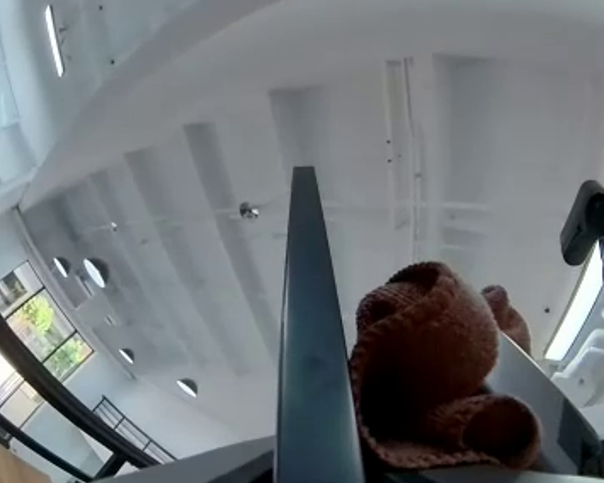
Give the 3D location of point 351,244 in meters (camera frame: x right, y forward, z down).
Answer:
(0.556, 2.930, 0.019)

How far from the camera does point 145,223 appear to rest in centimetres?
439.4

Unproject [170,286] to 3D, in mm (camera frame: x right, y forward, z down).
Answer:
(-2663, 4945, 819)

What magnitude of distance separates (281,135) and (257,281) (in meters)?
2.311

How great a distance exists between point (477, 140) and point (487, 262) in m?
1.130

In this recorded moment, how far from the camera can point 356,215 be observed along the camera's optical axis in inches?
108.25

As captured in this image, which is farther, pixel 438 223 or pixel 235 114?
pixel 235 114

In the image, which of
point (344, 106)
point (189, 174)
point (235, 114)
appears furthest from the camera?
point (189, 174)

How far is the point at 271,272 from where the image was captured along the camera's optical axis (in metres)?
3.906

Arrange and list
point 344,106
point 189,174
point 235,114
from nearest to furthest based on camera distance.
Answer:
point 344,106 → point 235,114 → point 189,174

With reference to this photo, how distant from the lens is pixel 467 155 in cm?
194.5

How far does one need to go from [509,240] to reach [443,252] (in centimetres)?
63.7

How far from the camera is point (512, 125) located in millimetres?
1677

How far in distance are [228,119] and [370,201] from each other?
1.893 m

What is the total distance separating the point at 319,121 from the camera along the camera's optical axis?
8.273 ft

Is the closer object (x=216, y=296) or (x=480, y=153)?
(x=480, y=153)

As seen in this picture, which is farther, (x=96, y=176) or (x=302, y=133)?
(x=96, y=176)

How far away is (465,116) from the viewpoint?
1.837 metres

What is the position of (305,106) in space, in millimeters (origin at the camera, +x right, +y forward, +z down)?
(21, 2514, -1327)

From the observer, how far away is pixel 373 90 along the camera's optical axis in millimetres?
2138

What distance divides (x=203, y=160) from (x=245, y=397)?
16.500ft

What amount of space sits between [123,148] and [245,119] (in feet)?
7.429

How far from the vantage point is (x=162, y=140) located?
352.4 centimetres
